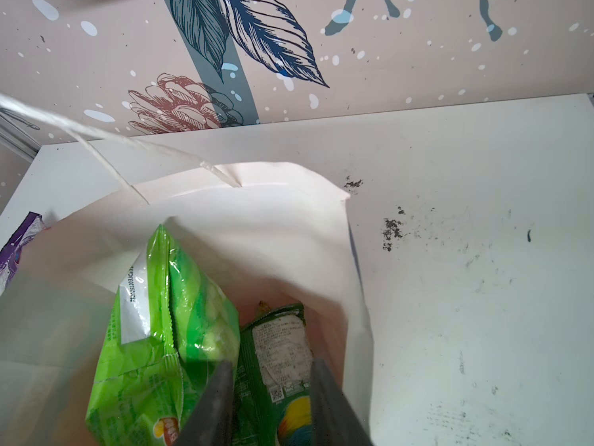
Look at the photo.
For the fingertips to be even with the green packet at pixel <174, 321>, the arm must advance 5 cm.
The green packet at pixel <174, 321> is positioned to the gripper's left.
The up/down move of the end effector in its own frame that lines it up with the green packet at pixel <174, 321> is 3 cm down.
